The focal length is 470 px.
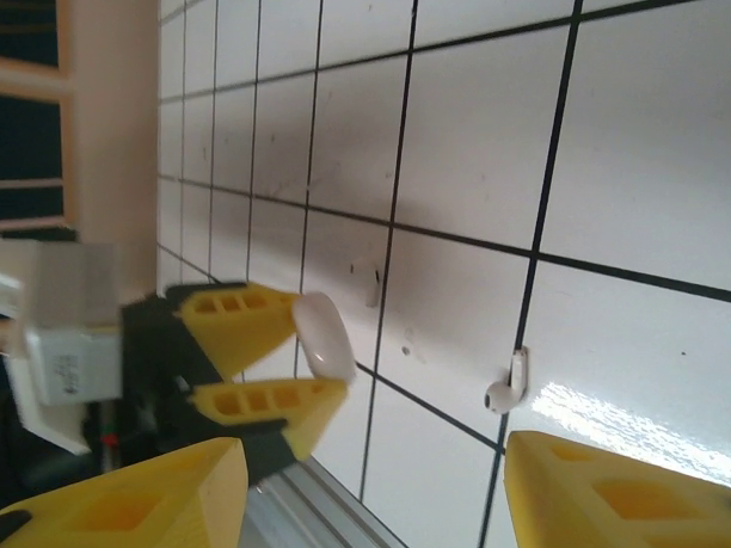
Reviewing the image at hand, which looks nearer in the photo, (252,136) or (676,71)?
(676,71)

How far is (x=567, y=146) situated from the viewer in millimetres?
203

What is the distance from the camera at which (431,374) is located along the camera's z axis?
272 mm

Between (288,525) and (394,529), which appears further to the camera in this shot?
(288,525)

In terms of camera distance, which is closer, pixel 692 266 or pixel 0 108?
pixel 692 266

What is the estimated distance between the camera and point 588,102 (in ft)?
0.640

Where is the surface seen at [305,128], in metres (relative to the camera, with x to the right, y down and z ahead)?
(-0.046, -0.112, 0.364)

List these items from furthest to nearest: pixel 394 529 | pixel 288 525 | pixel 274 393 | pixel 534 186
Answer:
1. pixel 288 525
2. pixel 394 529
3. pixel 534 186
4. pixel 274 393

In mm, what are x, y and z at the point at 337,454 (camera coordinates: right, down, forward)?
(-21, 136, 353)

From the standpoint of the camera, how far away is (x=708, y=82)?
0.163 m

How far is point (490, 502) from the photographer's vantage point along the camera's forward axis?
24.3cm

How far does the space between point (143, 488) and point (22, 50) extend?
0.754 m

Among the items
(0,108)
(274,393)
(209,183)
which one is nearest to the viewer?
(274,393)

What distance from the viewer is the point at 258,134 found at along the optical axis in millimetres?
425

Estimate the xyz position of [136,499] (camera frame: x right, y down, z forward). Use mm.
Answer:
(-34, 34, 69)

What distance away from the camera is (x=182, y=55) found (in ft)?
1.881

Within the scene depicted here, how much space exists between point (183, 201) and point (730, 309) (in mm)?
572

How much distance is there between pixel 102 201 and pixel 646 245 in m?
0.728

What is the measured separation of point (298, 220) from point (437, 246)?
15.1cm

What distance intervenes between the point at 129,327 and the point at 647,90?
230 mm

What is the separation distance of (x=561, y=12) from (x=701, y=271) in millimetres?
121

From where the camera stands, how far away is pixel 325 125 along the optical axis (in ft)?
1.127

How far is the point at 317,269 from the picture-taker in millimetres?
360
